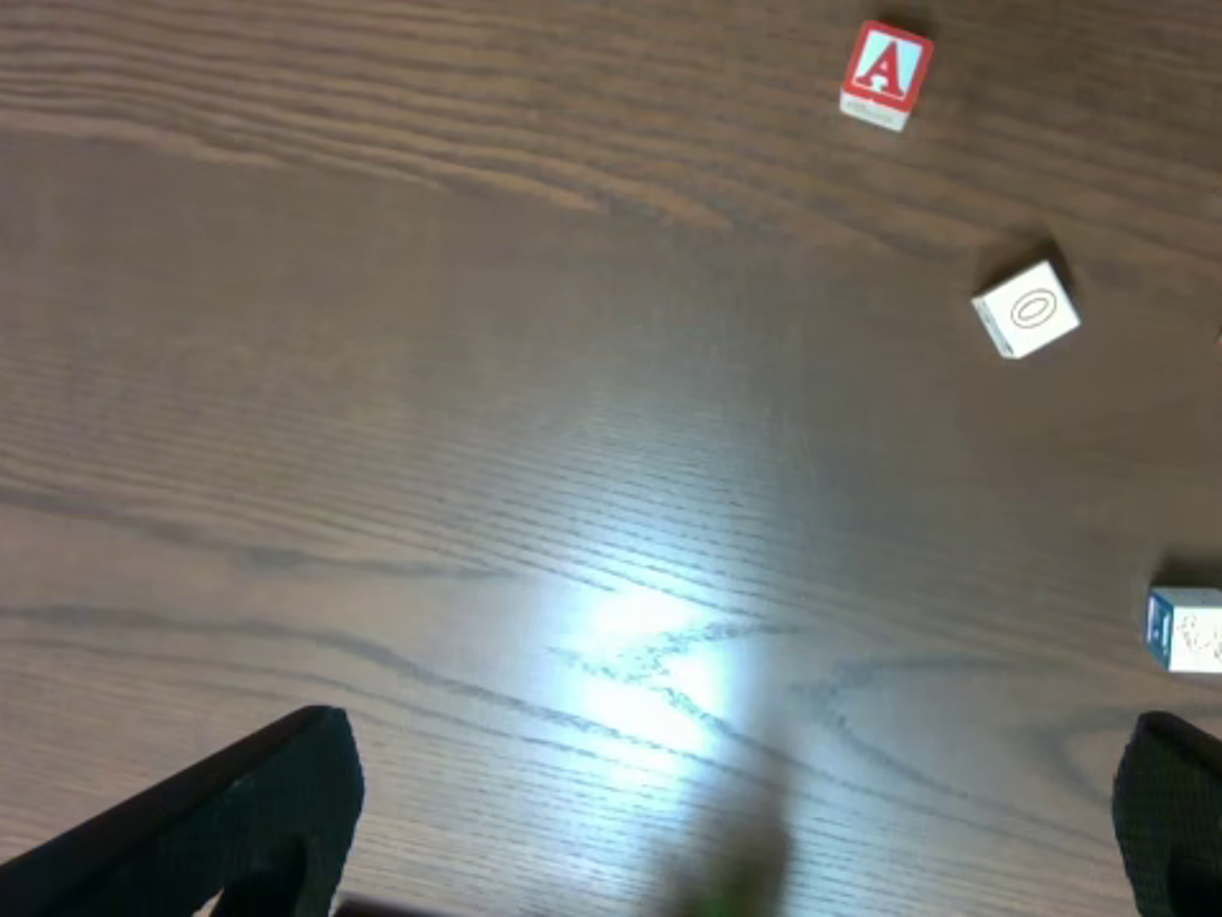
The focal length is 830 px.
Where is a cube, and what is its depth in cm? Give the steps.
Pixel: (1024, 309)
Opposite edges: (988, 333), (1065, 292)
Span in the image = sqrt((1065 - 988)^2 + (333 - 292)^2) = 87 px
Real span ≈ 3.4 cm
Distance from the camera = focal length * real span / span in the image = 830 * 3.4 / 87 = 32.4 cm
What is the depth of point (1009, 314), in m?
0.34
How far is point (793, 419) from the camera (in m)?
0.39
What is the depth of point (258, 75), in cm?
39.1
